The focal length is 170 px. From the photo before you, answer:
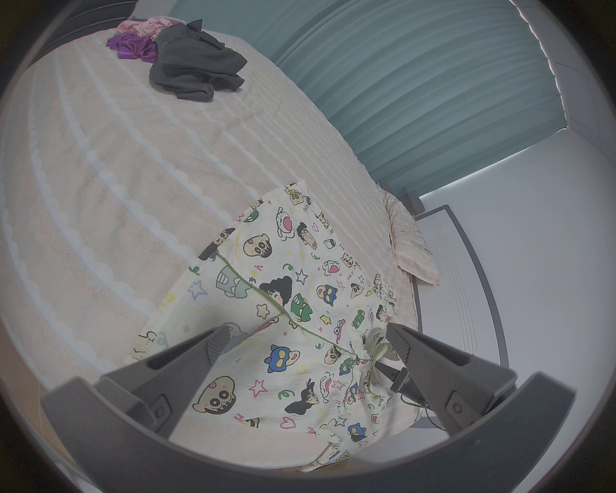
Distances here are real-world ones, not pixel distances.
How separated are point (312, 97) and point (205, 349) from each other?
5.194 ft

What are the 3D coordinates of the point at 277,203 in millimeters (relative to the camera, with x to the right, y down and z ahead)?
(-55, -82, 304)

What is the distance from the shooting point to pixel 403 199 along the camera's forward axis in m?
1.47

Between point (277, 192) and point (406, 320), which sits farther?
point (406, 320)

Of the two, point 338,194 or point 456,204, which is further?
point 456,204

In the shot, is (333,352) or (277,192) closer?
(333,352)

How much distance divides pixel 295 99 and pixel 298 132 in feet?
1.17

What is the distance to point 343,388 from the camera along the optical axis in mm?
251

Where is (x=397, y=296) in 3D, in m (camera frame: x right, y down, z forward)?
(0.401, 0.220, 0.661)

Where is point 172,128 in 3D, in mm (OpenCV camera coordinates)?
(-220, -194, 188)

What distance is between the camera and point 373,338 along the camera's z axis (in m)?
0.38

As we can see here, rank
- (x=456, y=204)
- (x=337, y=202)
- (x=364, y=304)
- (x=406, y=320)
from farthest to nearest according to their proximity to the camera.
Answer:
(x=456, y=204) → (x=406, y=320) → (x=337, y=202) → (x=364, y=304)

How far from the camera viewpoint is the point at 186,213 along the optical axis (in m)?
0.18

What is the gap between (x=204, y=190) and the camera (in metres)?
0.21

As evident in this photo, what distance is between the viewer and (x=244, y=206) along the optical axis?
0.832 feet

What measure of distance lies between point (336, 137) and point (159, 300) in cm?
107.6

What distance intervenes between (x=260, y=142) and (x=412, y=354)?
0.44 metres

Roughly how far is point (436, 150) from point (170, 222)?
1.81m

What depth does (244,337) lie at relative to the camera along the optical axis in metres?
0.18

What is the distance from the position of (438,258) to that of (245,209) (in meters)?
1.21

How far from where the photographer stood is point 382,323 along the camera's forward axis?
444mm

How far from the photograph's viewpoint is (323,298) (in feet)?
1.03

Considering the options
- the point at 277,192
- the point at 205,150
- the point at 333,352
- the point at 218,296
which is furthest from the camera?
the point at 277,192
